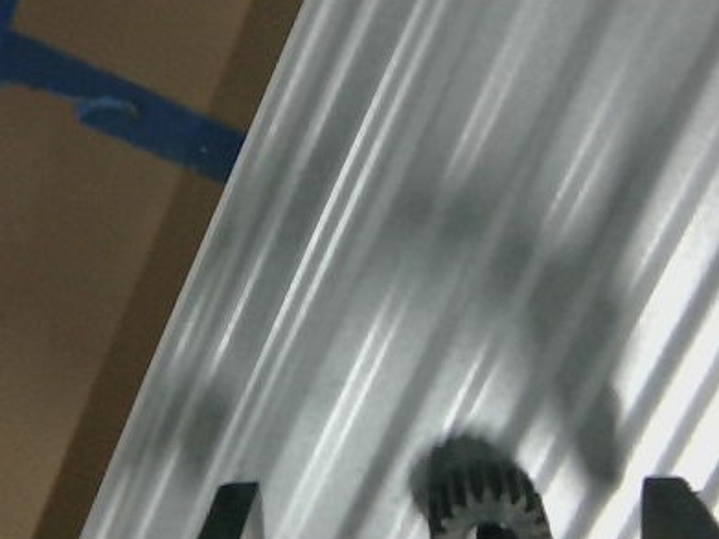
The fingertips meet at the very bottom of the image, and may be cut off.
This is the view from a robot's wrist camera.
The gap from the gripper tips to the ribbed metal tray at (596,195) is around 7 centimeters.
